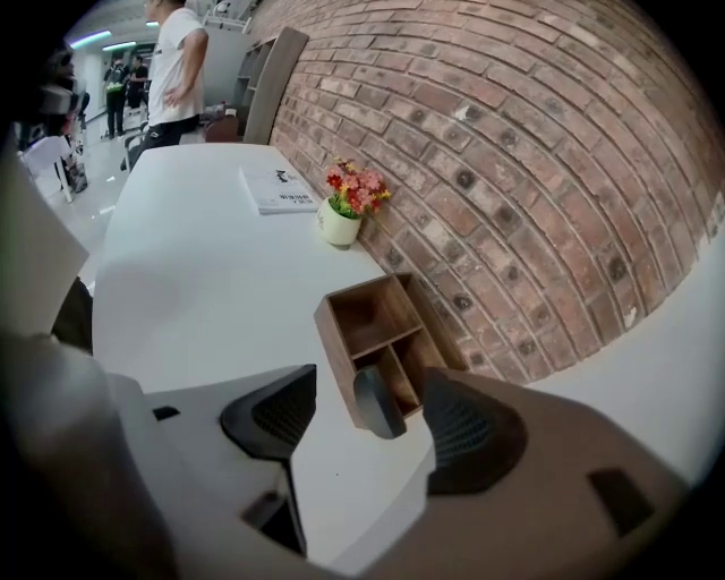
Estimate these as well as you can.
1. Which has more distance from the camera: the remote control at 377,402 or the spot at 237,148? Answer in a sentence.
My answer is the spot at 237,148.
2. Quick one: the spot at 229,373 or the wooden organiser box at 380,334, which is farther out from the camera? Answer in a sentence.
The wooden organiser box at 380,334 is further.
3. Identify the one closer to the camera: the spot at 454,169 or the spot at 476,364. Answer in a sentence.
Pretty sure it's the spot at 454,169.
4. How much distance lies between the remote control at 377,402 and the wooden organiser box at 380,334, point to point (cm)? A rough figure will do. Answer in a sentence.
I get 22 cm.
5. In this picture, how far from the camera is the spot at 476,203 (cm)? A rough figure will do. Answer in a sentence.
It's 27 cm away.
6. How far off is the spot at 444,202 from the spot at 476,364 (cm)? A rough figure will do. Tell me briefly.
About 39 cm, straight-line.
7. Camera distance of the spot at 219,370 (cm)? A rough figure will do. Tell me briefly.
Roughly 17 cm.
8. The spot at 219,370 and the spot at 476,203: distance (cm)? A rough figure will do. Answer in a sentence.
It's about 50 cm.
